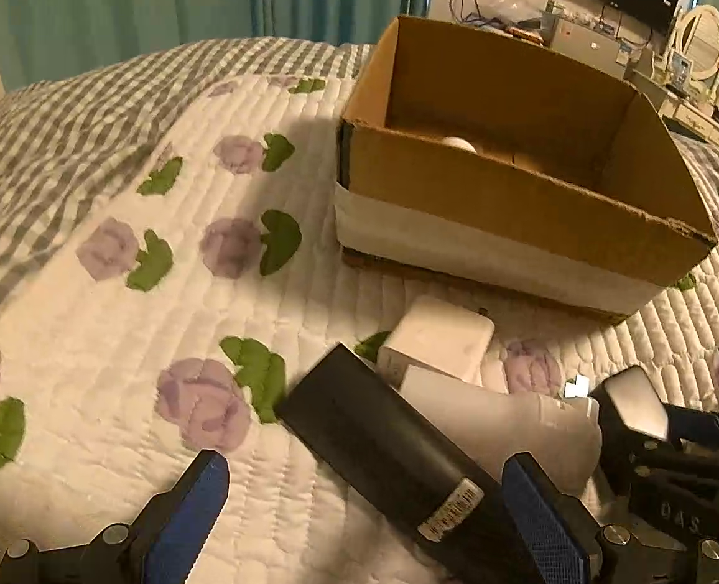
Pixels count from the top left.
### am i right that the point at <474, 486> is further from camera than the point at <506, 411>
no

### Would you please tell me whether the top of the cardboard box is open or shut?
The top of the cardboard box is open.

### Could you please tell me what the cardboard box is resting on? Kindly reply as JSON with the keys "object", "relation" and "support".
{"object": "cardboard box", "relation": "on", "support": "quilted floral bedspread"}

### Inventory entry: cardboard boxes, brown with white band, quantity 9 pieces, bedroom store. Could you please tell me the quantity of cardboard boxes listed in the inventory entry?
9 pieces

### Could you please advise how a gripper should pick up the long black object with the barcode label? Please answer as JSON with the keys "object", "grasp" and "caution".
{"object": "long black object with barcode label", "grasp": "close the jaws across its narrow width near the middle", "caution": "lift slowly so the neighbouring white items are not knocked"}

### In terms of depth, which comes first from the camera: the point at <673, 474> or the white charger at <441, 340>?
point at <673, 474>

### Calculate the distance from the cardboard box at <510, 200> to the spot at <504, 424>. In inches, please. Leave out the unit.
3.9

